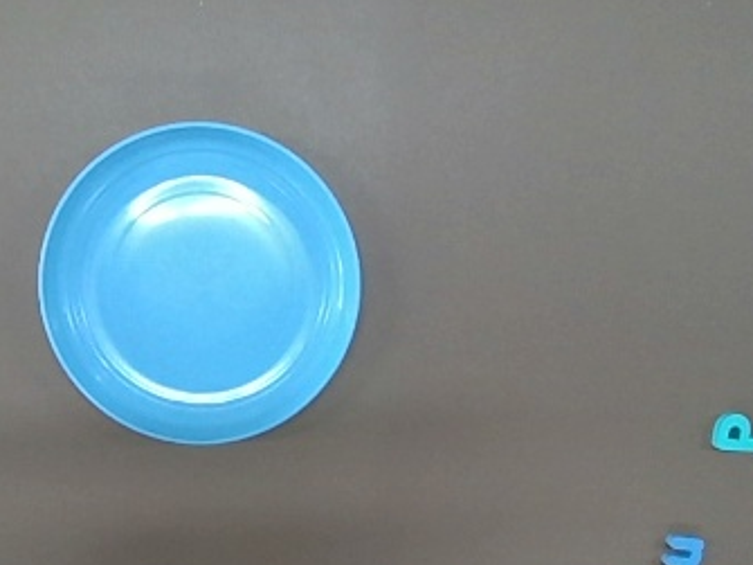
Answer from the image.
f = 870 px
For the blue plate at (198, 277), the width is 197 mm.
The blue plate at (198, 277) lies at roughly 554 mm from the camera.
